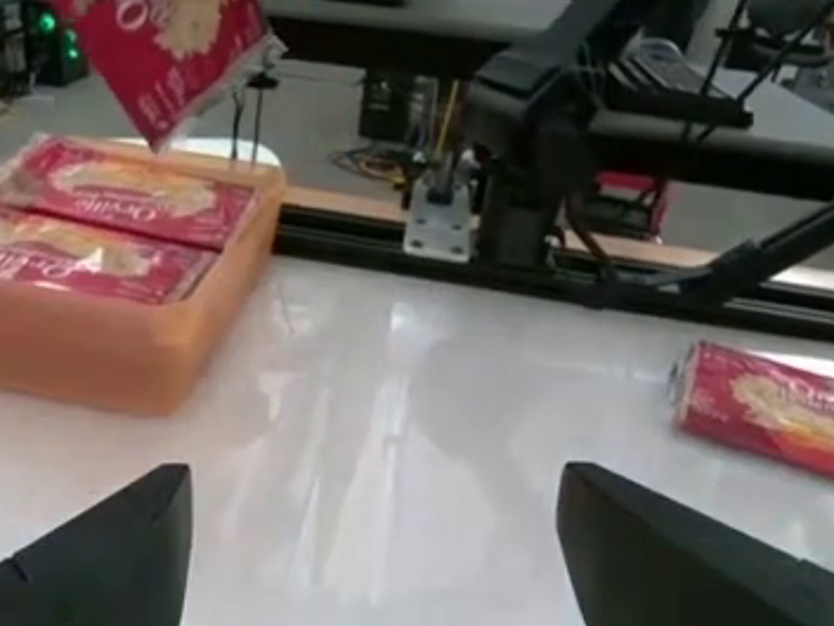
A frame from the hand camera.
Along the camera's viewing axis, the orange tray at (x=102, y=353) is 37.4 cm out.
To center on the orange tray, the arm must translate left.
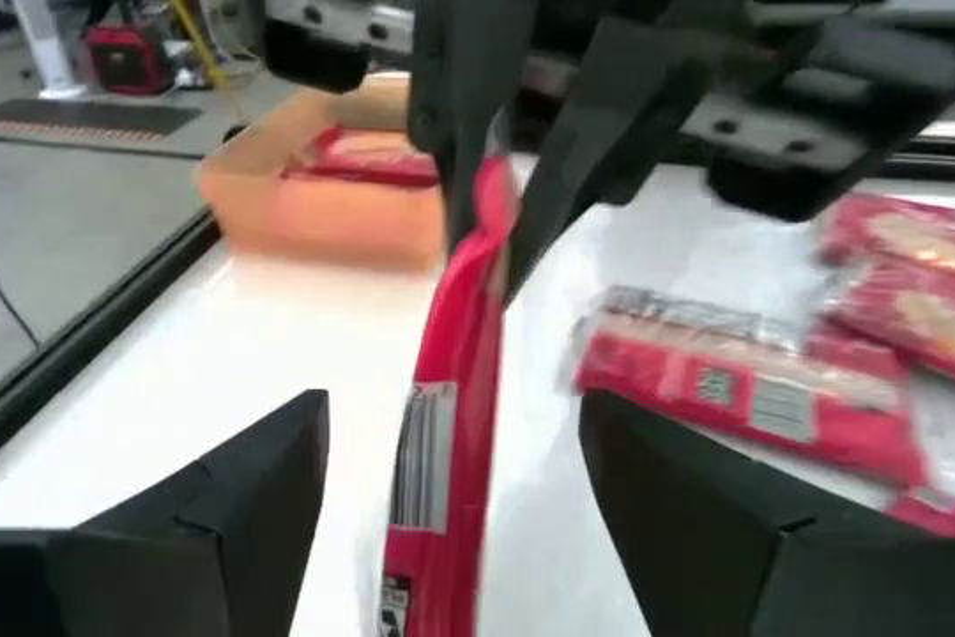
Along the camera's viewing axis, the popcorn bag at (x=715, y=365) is 30.9 cm out.
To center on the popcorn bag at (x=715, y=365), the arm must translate right.
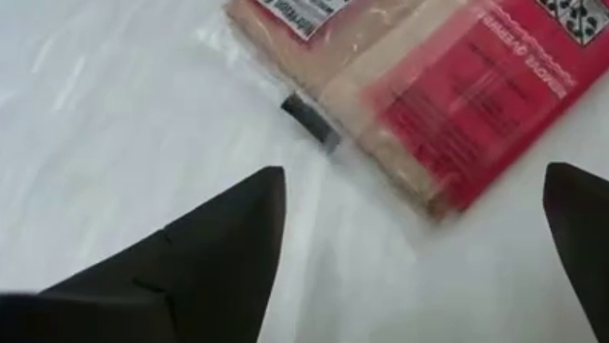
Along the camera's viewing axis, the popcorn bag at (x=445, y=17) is 15.8 cm out.
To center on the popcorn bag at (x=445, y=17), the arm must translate right.
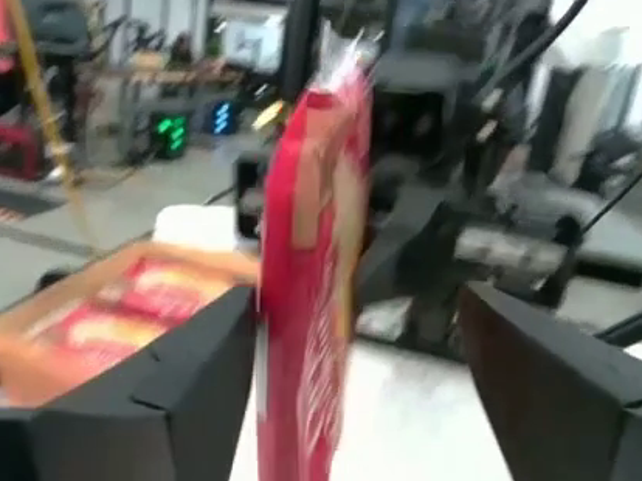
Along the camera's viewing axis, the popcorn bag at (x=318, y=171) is 10.9 cm out.
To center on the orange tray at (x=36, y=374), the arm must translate left.
